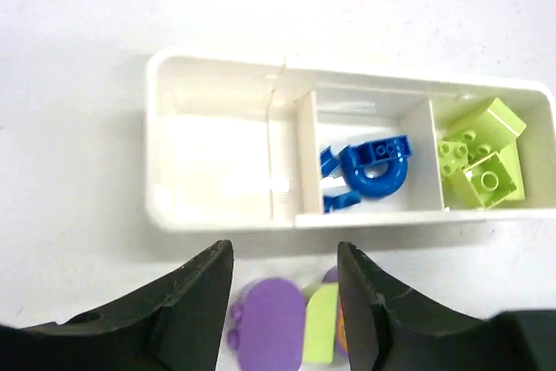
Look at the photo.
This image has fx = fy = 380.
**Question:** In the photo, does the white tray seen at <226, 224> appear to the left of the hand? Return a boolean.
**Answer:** true

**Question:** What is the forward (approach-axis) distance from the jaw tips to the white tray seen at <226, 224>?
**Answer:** 33 mm

